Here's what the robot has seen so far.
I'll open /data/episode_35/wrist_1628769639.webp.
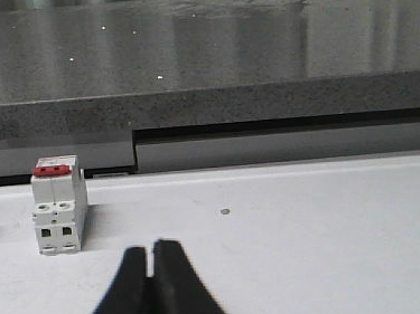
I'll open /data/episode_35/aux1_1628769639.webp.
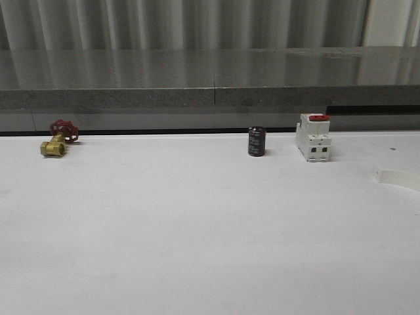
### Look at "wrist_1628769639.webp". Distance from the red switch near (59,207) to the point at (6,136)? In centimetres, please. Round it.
14

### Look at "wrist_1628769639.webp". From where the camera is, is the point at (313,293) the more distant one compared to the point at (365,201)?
no

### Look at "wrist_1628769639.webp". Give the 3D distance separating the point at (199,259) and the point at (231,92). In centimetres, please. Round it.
18

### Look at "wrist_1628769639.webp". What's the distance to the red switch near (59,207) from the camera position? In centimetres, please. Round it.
45

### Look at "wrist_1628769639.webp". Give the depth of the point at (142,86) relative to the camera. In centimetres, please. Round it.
57

